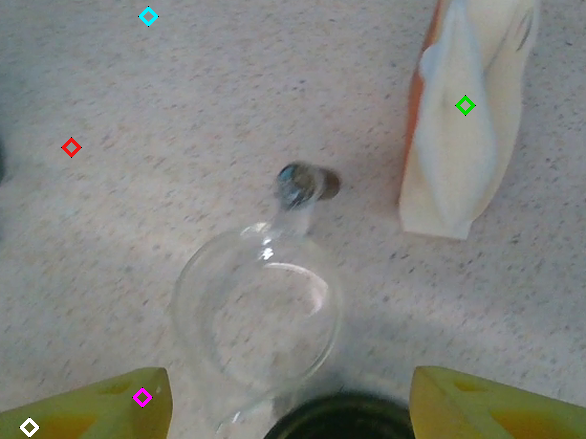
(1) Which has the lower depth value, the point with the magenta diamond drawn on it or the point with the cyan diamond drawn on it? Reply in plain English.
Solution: the point with the magenta diamond drawn on it
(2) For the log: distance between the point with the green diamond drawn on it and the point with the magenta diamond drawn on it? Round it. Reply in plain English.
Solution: The distance is about 22 centimetres.
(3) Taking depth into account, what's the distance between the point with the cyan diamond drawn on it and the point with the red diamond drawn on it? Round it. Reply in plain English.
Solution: Roughly 15 centimetres.
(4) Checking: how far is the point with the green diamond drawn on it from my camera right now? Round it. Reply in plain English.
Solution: 23 centimetres, roughly.
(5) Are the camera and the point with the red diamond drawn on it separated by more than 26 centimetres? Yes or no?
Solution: Yes.
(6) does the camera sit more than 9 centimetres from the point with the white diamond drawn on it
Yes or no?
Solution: No.
